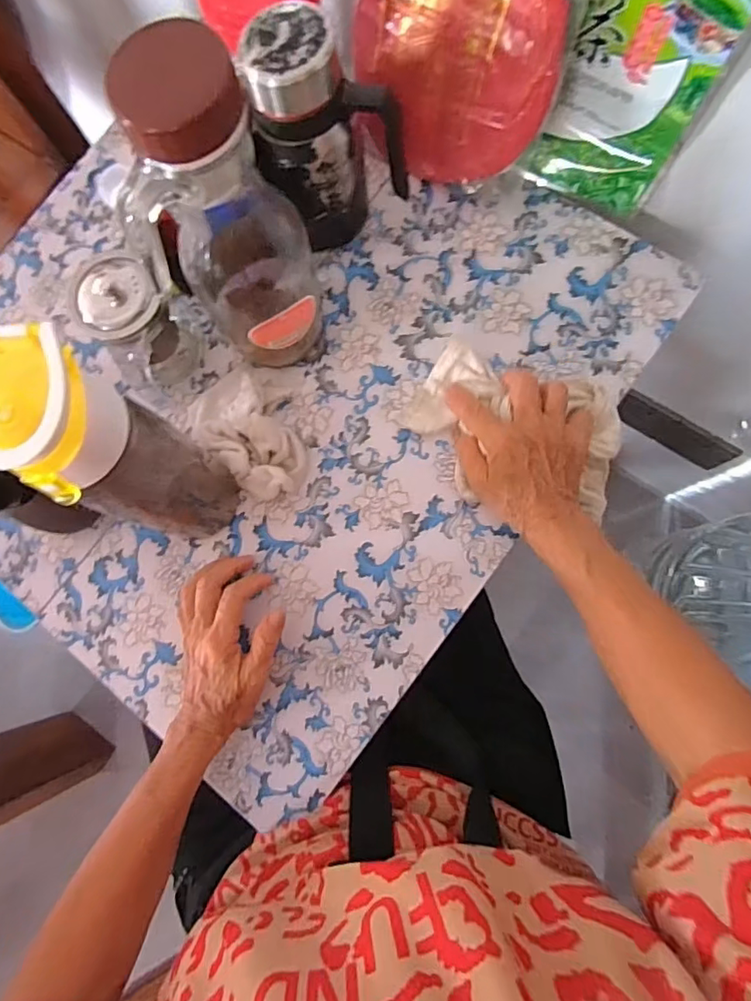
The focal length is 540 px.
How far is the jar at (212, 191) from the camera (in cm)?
38.2
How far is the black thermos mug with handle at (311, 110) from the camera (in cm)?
43.8
